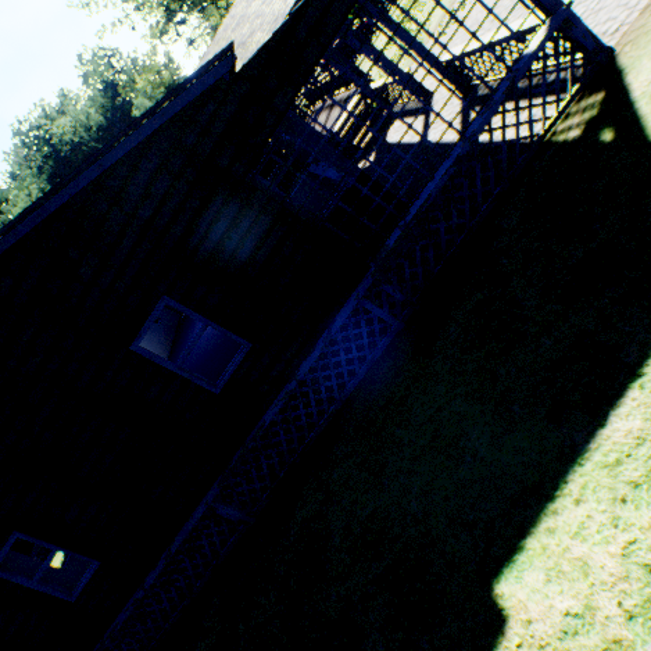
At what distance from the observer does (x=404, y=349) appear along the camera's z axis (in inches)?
284

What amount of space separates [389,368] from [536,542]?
3.41m

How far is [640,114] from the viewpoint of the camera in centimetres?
554

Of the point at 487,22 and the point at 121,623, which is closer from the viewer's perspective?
the point at 121,623

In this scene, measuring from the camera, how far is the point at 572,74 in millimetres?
6589

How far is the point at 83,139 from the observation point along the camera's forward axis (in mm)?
71297

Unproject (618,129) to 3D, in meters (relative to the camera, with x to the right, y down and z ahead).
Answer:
(3.64, -2.49, 5.72)

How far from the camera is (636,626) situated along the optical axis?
3.43 metres

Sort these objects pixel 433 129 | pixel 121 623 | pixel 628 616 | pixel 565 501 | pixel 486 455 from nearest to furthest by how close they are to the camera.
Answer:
pixel 628 616 → pixel 565 501 → pixel 486 455 → pixel 121 623 → pixel 433 129

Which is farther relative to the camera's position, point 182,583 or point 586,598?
point 182,583

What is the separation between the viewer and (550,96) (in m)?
7.28

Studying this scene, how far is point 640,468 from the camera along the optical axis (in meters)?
3.83

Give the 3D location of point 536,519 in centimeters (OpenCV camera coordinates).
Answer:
(183, 168, 430)

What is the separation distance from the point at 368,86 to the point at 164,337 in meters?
16.1

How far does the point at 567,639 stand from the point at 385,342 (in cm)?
452

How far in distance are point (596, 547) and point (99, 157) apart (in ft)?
20.5

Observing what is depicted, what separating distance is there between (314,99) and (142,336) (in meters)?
20.8

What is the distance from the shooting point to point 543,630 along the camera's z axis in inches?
152

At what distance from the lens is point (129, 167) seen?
18.7 ft

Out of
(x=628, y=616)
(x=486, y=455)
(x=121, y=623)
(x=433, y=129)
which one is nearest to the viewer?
(x=628, y=616)

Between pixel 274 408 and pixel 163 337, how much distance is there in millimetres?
17573

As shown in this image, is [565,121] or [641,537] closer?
[641,537]

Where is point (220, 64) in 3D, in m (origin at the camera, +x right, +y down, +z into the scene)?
(-1.29, -3.19, 5.02)
